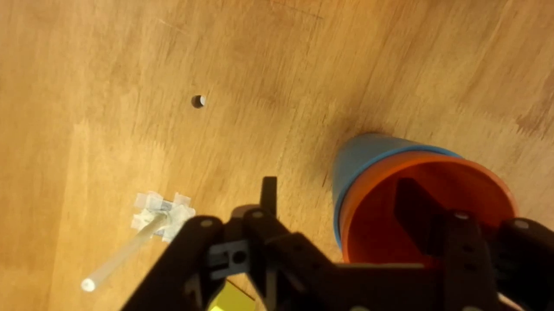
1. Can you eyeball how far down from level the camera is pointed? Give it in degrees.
74
